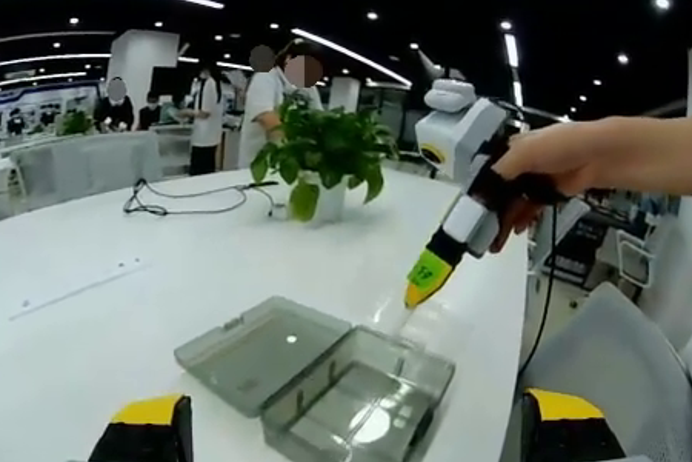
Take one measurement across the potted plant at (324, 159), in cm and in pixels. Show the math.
Physical span ≈ 27.2 cm
Endpoints: (295, 218), (349, 112)
Span in pixels = √((349 − 295)² + (218 − 112)²) = 119 px
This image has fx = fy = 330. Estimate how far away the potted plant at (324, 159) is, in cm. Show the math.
Distance = focal length × physical span ÷ span in pixels = 330 × 27.2 ÷ 119 = 75.4 cm
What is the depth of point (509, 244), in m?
0.885
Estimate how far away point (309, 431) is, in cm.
25.5
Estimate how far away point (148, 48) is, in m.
3.709
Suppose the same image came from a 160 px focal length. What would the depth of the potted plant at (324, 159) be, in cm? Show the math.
Distance = focal length × physical span ÷ span in pixels = 160 × 27.2 ÷ 119 = 36.6 cm
